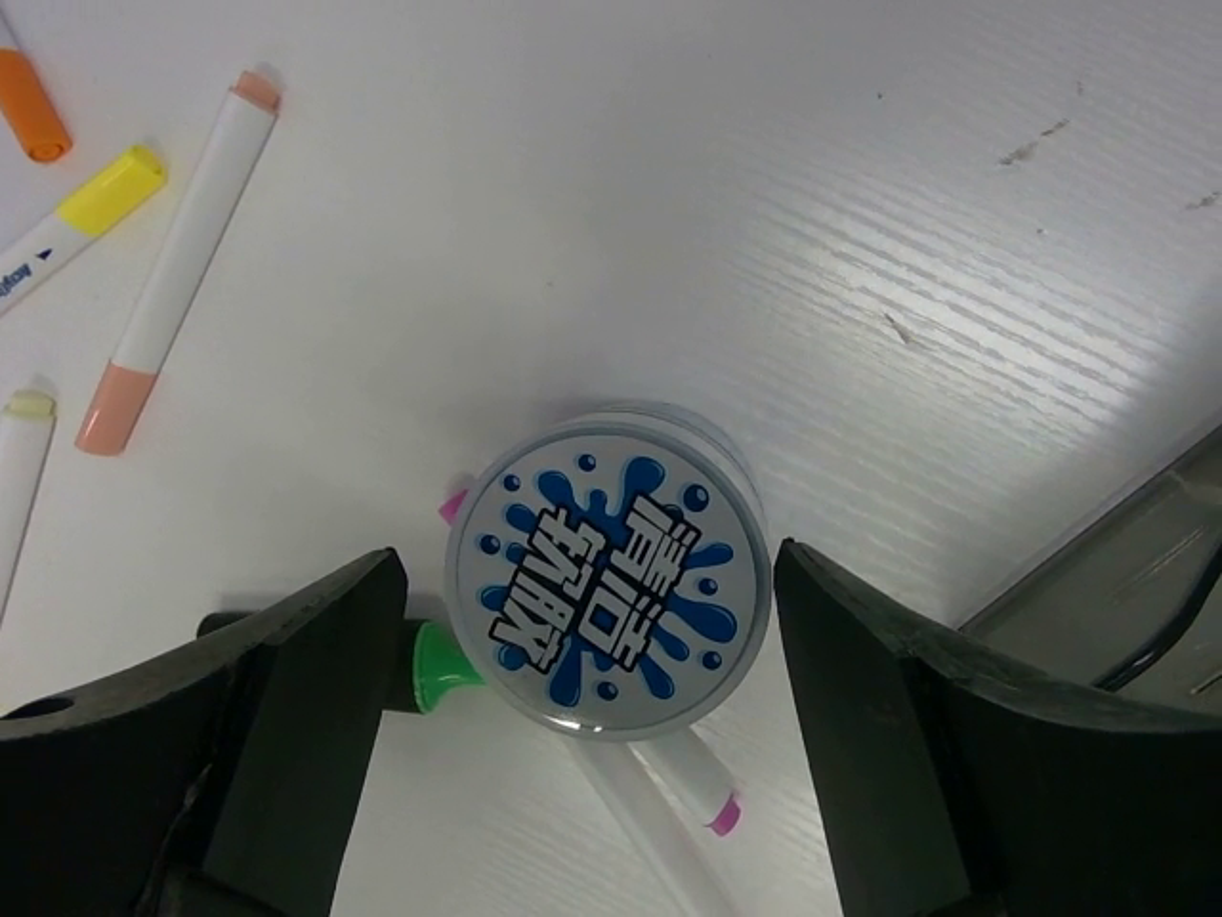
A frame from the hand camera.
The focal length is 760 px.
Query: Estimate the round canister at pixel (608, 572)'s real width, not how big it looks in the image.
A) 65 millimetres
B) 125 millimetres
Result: A)
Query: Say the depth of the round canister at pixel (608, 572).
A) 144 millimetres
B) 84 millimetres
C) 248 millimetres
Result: A)
